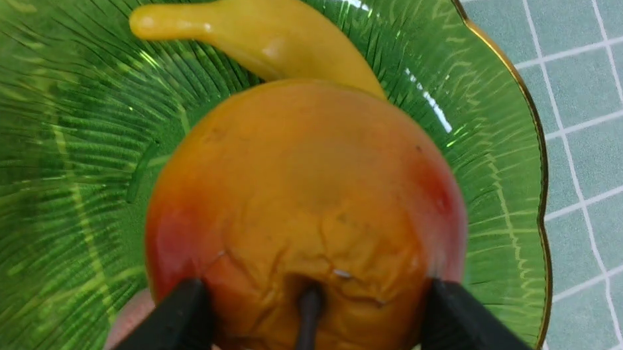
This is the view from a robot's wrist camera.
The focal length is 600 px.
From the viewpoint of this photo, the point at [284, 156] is 0.111 m away.
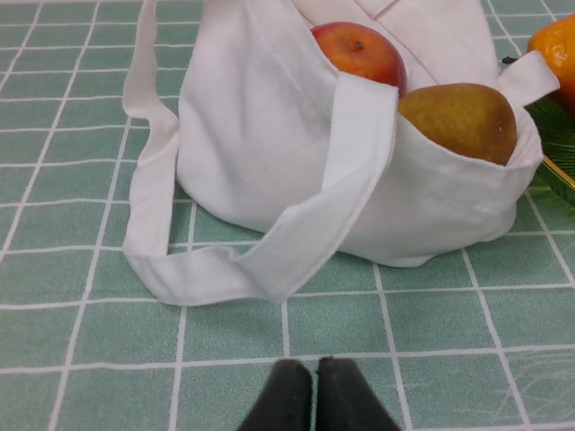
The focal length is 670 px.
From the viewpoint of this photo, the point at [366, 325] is 0.307 m away.
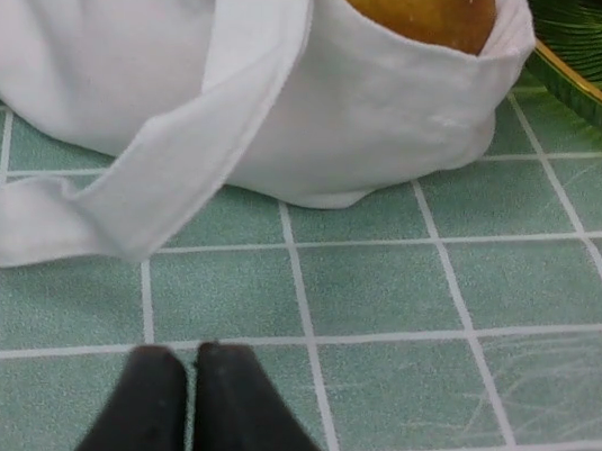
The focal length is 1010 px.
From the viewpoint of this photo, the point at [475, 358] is 0.305 m away.
